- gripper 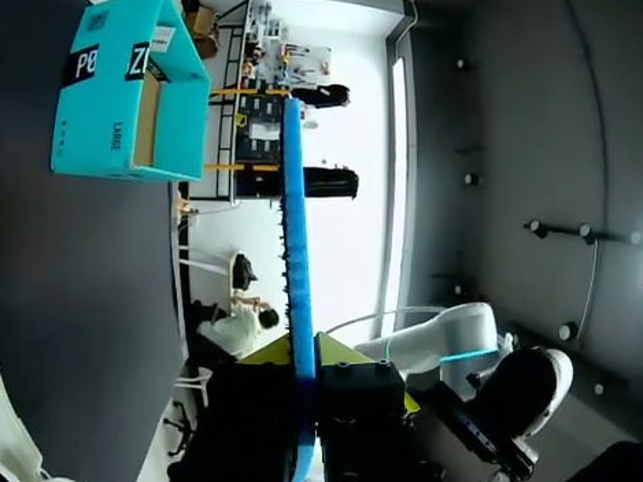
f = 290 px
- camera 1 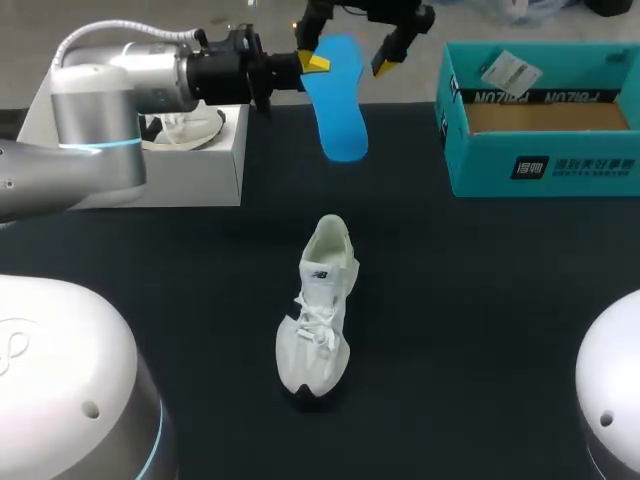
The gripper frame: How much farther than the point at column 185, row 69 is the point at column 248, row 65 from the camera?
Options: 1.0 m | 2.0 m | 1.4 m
2.0 m
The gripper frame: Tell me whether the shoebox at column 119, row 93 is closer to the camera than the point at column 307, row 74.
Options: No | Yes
Yes
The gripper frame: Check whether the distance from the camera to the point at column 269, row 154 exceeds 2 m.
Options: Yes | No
Yes
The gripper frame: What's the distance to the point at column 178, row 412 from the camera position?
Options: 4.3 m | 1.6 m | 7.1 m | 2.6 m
2.6 m
